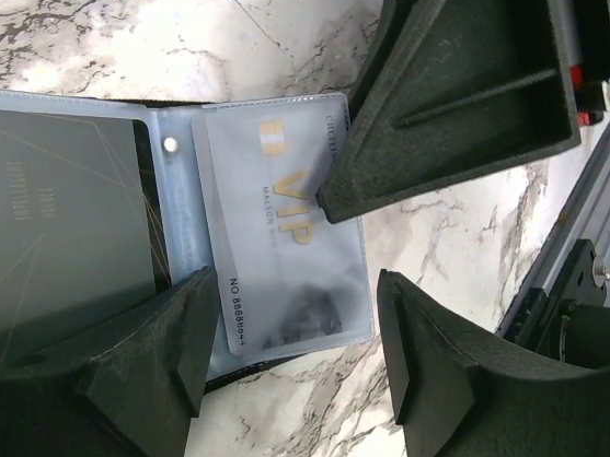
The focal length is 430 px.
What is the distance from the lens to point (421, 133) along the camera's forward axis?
0.443ft

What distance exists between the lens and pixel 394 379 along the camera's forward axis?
12.7 cm

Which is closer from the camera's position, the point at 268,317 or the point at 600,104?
the point at 600,104

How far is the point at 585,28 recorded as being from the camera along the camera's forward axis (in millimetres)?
127

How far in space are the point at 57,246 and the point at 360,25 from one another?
174 mm

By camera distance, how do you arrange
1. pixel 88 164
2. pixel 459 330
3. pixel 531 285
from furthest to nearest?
pixel 531 285, pixel 88 164, pixel 459 330

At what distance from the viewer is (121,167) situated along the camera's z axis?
0.432ft

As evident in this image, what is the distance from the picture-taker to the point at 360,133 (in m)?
0.13

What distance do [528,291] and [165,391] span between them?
0.978ft

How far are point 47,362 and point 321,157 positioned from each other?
110mm

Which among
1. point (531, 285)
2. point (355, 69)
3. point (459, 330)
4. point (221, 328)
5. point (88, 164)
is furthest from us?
point (531, 285)

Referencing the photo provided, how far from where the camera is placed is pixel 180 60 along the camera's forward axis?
0.16 metres

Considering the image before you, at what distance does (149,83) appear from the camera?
0.15 m

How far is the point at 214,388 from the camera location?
160mm

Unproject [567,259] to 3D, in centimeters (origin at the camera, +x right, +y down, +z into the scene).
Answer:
(22.9, 2.7, 36.5)

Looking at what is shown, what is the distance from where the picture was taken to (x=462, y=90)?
13.3 cm

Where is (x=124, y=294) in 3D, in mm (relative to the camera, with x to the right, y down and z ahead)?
(-55, 20, 131)

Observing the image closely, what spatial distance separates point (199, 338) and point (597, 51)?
149 mm

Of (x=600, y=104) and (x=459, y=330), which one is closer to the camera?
(x=459, y=330)

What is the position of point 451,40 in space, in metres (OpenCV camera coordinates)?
(0.045, -0.057, 0.129)

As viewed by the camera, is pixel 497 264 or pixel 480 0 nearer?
pixel 480 0

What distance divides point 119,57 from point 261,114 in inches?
1.97

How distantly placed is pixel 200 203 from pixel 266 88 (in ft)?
0.20
